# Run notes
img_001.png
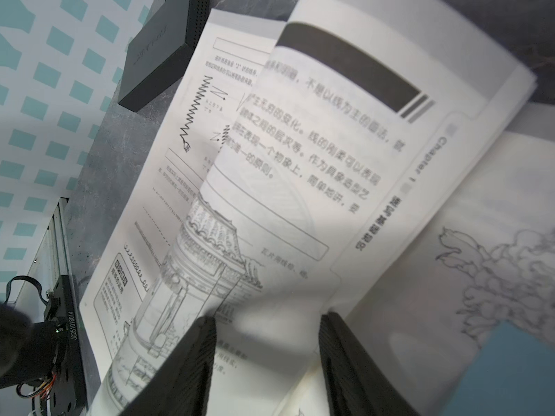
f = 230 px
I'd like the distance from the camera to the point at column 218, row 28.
About 18.7 cm.
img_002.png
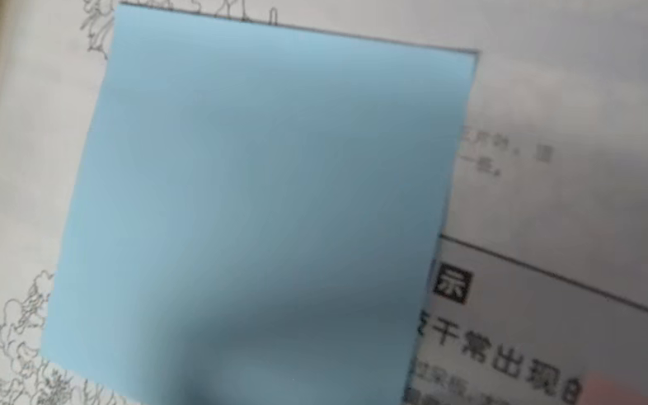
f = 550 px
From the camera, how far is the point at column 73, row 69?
About 12.4 cm.
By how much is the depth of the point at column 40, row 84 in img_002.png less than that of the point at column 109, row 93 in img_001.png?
32.6 cm.
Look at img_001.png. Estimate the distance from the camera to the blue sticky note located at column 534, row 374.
About 8.4 cm.
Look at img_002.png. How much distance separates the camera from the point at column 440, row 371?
About 10.2 cm.
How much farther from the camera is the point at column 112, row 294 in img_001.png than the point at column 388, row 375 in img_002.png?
12.3 cm.
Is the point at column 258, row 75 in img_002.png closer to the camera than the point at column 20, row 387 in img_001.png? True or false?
True.
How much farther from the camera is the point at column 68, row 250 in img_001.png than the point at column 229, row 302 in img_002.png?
27.3 cm.
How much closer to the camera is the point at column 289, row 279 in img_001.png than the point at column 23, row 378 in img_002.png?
2.8 cm.
